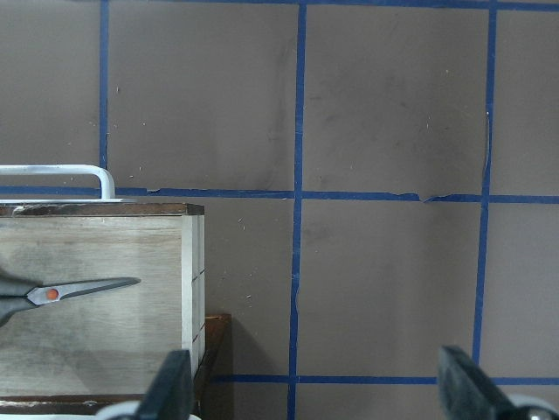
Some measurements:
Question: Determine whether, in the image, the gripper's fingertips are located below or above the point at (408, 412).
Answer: Above.

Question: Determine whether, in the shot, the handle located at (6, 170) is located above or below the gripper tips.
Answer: Above.

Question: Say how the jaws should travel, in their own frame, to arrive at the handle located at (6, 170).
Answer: Left by 25.8 centimeters, up by 7.3 centimeters, forward by 20.5 centimeters.

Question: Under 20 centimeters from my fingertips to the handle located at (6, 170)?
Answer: Nope.

